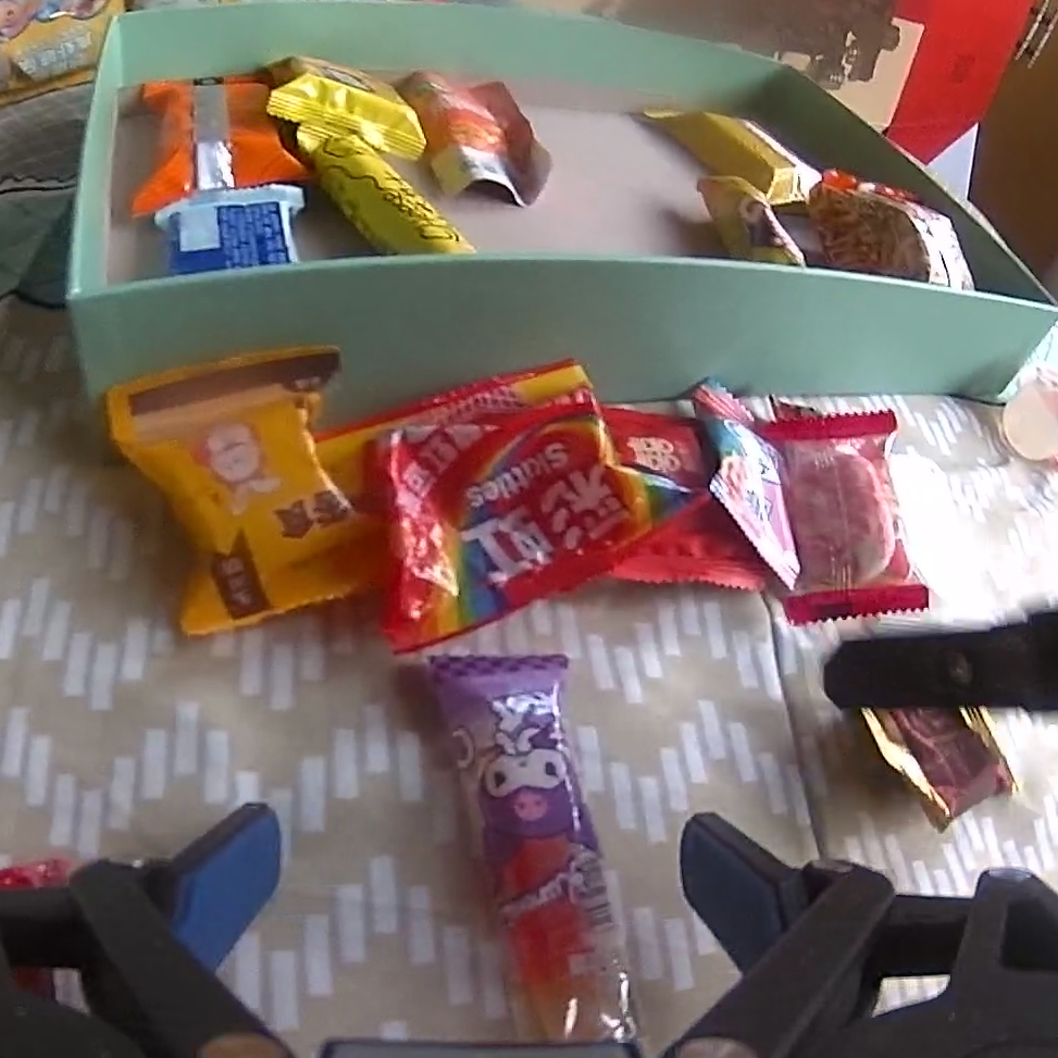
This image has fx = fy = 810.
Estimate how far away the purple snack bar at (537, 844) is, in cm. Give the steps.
Real size ~ 2.4 cm
Edge pixels: (483, 855), (594, 833)
Size in pixels = sqrt((594 - 483)**2 + (855 - 833)**2) = 113 px
Distance from the camera = focal length * real size / size in pixels = 810 * 2.4 / 113 = 17.2 cm
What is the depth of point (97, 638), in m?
0.18
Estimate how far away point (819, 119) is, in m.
0.37
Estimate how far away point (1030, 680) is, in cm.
11.9
